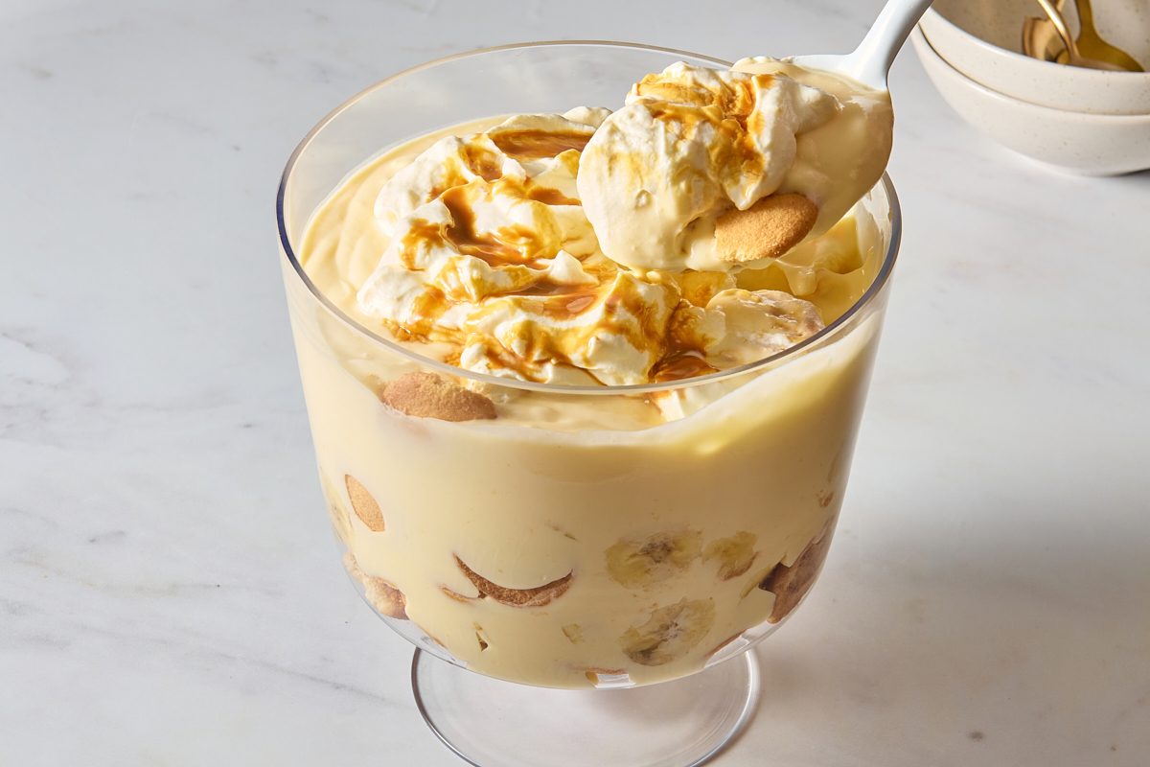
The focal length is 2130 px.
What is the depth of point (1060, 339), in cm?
104.2
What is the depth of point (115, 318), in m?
1.050
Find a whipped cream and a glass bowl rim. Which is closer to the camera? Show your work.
Whipped cream: pixel (546, 270), depth ≈ 74.2 cm
Glass bowl rim: pixel (542, 385), depth ≈ 64.7 cm
Depths: 64.7 < 74.2
Closer: glass bowl rim
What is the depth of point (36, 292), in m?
1.067
